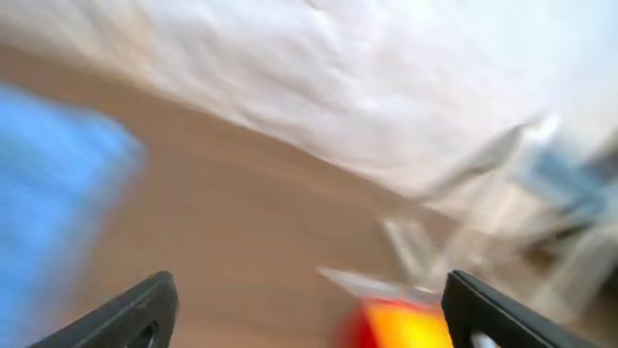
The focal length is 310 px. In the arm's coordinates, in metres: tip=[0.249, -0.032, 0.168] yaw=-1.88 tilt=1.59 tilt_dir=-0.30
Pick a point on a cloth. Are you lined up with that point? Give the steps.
Cloth: at (48, 194)
Spot straight below the gripper: below the image
Error right in the image ≈ -0.156 m
Error up in the image ≈ 0.150 m
Image right, in the arm's axes = (cos(yaw), sin(yaw)) = (cos(-1.88), sin(-1.88)) = (-0.304, -0.953)
Image up, in the arm's axes = (-sin(yaw), cos(yaw)) = (0.953, -0.304)
Move = error right * image right + error up * image up = -0.156 * (-0.304, -0.953) + 0.150 * (0.953, -0.304) = (0.190, 0.103) m
Goal = tip + move = (0.249, -0.032) + (0.190, 0.103) = (0.439, 0.071) m
Distance to move = sqrt(0.190^2 + 0.103^2) = 0.216 m
Lined up (within 0.02 m)? 0.216 >= 0.02, so no
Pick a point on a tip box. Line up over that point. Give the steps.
Tip box: at (406, 327)
Spot straight below the gripper: below the image
Error right in the image ≈ 0.185 m
Error up in the image ≈ 0.145 m
Image right, in the arm's axes = (cos(yaw), sin(yaw)) = (cos(-1.88), sin(-1.88)) = (-0.304, -0.953)
Image up, in the arm's axes = (-sin(yaw), cos(yaw)) = (0.953, -0.304)
Move = error right * image right + error up * image up = 0.185 * (-0.304, -0.953) + 0.145 * (0.953, -0.304) = (0.082, -0.220) m
Goal = tip + move = (0.249, -0.032) + (0.082, -0.220) = (0.331, -0.252) m
Distance to move = sqrt(0.082^2 + (-0.220)^2) = 0.235 m
Lined up to begin with (within 0.02 m)? 0.235 >= 0.02, so no
